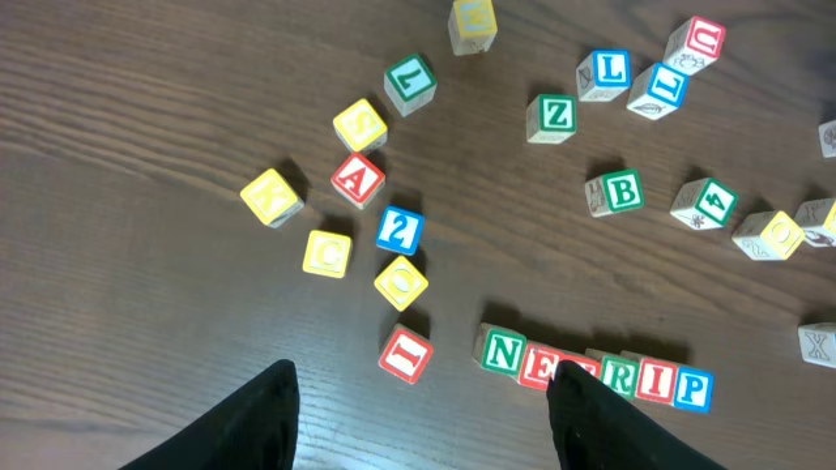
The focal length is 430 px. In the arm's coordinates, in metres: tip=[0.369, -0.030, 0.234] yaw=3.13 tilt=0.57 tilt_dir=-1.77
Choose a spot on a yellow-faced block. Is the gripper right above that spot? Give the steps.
Yellow-faced block: at (401, 282)
Spot straight below the gripper: (383, 309)
Offset right in the image ≈ 0.012 m
Offset up in the image ≈ 0.021 m
Image right, in the arm's axes = (cos(yaw), sin(yaw)) = (cos(3.13), sin(3.13)) = (-1.000, 0.012)
Image up, in the arm's axes = (-sin(yaw), cos(yaw)) = (-0.012, -1.000)
Move = offset right × image right + offset up × image up = 0.012 × (-1.000, 0.012) + 0.021 × (-0.012, -1.000) = (-0.012, -0.021) m
New position = tip + move = (0.369, -0.030) + (-0.012, -0.021) = (0.357, -0.051) m
Distance to move = √((-0.012)² + (-0.021)²) = 0.024 m
Lined up (within 0.02 m)? 0.024 ≥ 0.02, so no
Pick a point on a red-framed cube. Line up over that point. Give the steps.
Red-framed cube: at (358, 180)
Spot straight below the gripper: (383, 309)
Offset right in the image ≈ -0.021 m
Offset up in the image ≈ 0.094 m
Image right, in the arm's axes = (cos(yaw), sin(yaw)) = (cos(3.13), sin(3.13)) = (-1.000, 0.012)
Image up, in the arm's axes = (-sin(yaw), cos(yaw)) = (-0.012, -1.000)
Move = offset right × image right + offset up × image up = -0.021 × (-1.000, 0.012) + 0.094 × (-0.012, -1.000) = (0.020, -0.094) m
New position = tip + move = (0.369, -0.030) + (0.020, -0.094) = (0.389, -0.124) m
Distance to move = √(0.020² + (-0.094)²) = 0.096 m
Lined up to begin with (within 0.02 m)? 0.096 ≥ 0.02, so no
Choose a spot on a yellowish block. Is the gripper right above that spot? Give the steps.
Yellowish block: at (361, 128)
Spot straight below the gripper: (383, 309)
Offset right in the image ≈ -0.020 m
Offset up in the image ≈ 0.134 m
Image right, in the arm's axes = (cos(yaw), sin(yaw)) = (cos(3.13), sin(3.13)) = (-1.000, 0.012)
Image up, in the arm's axes = (-sin(yaw), cos(yaw)) = (-0.012, -1.000)
Move = offset right × image right + offset up × image up = -0.020 × (-1.000, 0.012) + 0.134 × (-0.012, -1.000) = (0.018, -0.134) m
New position = tip + move = (0.369, -0.030) + (0.018, -0.134) = (0.387, -0.164) m
Distance to move = √(0.018² + (-0.134)²) = 0.135 m
Lined up (within 0.02 m)? 0.135 ≥ 0.02, so no
